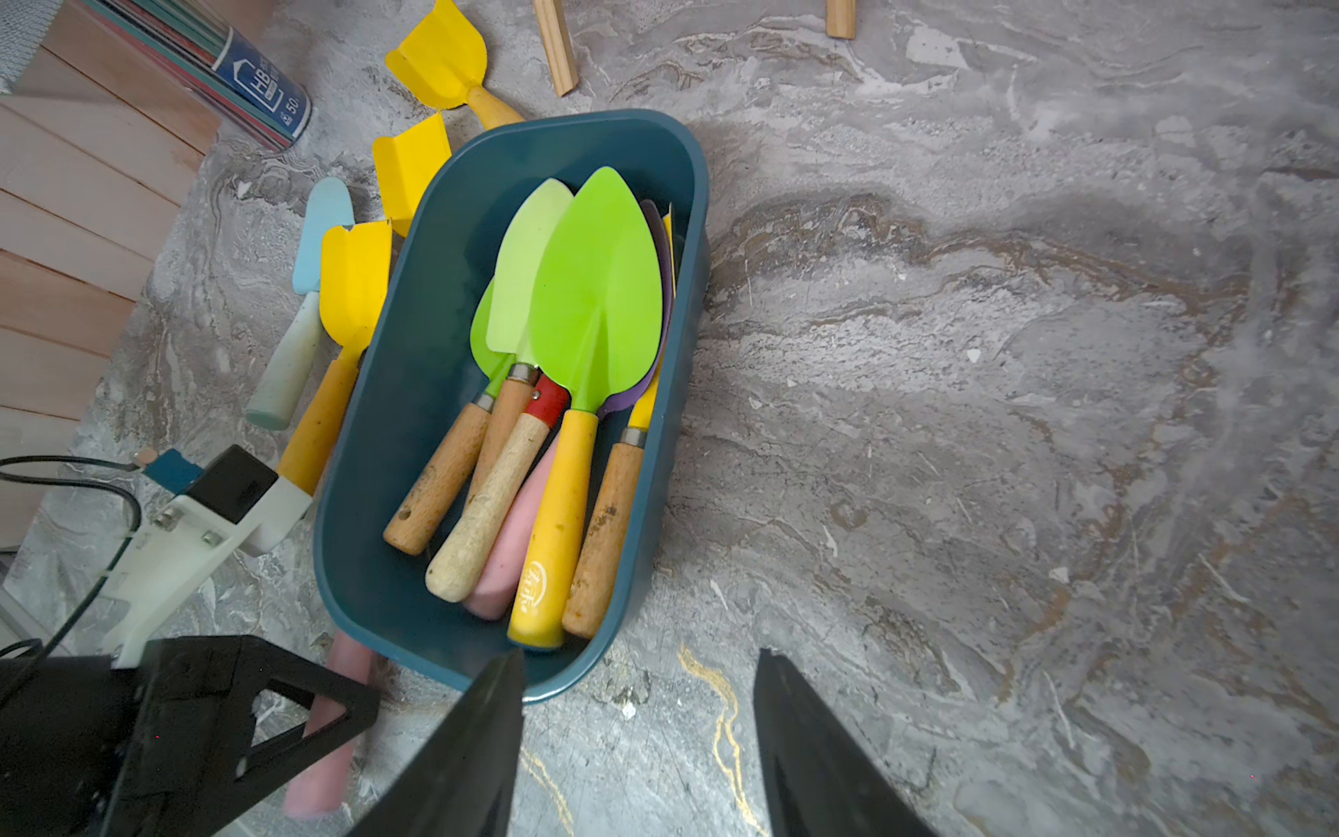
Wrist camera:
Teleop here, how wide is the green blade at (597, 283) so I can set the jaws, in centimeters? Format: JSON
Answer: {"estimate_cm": 6.7}
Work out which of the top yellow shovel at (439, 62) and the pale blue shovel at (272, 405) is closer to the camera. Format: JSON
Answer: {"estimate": "pale blue shovel"}
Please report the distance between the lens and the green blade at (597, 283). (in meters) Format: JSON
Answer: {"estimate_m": 0.240}
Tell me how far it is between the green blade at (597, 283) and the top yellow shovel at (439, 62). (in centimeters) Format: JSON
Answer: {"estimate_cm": 29.2}
